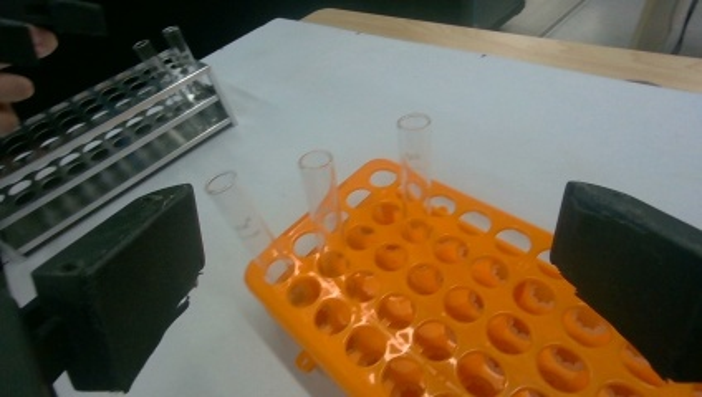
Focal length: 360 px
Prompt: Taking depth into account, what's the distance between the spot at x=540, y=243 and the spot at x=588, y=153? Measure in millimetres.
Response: 147 mm

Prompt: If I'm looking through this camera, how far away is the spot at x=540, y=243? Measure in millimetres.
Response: 183 mm

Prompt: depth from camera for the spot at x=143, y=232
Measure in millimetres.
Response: 66 mm

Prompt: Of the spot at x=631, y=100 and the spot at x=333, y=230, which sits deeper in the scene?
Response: the spot at x=631, y=100

